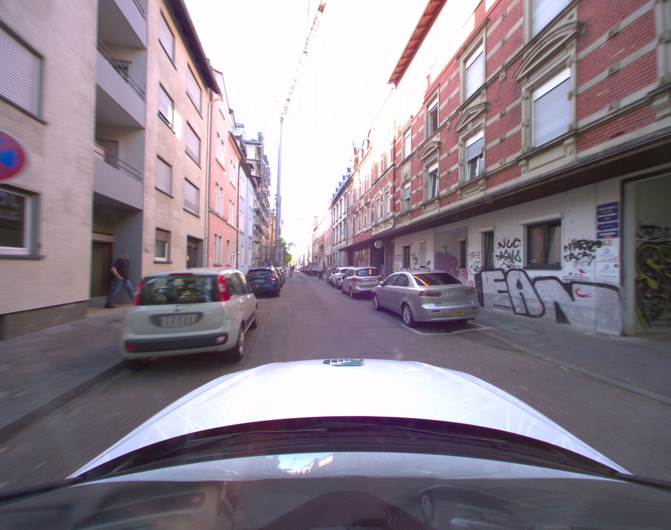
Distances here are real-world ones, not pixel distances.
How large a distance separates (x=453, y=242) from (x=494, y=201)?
5065 millimetres

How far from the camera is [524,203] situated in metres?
7.64

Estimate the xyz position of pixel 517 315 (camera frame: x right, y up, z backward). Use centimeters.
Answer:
(547, -157, -774)

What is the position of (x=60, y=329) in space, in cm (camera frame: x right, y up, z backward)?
(-611, -141, -548)

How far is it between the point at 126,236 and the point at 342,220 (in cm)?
2754

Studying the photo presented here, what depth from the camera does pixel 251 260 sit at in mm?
30808

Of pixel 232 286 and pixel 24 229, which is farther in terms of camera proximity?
pixel 24 229

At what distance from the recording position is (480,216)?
9422mm

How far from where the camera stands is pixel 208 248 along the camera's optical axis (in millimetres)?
15207

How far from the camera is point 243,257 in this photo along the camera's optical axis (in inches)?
1058

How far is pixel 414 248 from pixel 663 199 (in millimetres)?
9281

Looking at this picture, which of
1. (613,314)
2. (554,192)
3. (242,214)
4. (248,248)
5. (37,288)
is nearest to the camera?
(37,288)

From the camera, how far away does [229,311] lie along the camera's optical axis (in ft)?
12.6

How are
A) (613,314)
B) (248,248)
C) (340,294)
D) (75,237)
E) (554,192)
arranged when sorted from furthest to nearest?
(248,248) → (340,294) → (554,192) → (75,237) → (613,314)

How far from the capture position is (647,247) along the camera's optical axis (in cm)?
562

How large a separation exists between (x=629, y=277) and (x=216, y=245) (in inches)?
735

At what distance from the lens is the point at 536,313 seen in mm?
7242

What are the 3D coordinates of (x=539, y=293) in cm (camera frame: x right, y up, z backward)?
(564, -83, -711)

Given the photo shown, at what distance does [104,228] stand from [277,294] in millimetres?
7031

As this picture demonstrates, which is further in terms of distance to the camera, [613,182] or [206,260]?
[206,260]

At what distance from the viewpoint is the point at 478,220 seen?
9.53 m

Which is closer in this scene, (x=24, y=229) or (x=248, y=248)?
(x=24, y=229)

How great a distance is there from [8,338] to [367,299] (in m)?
10.9
